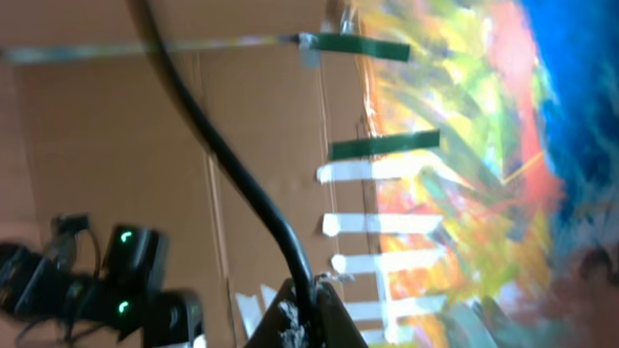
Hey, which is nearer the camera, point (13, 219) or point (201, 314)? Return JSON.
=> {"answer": "point (201, 314)"}
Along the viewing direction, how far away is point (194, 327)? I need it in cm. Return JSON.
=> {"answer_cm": 42.4}
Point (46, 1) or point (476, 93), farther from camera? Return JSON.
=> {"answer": "point (476, 93)"}
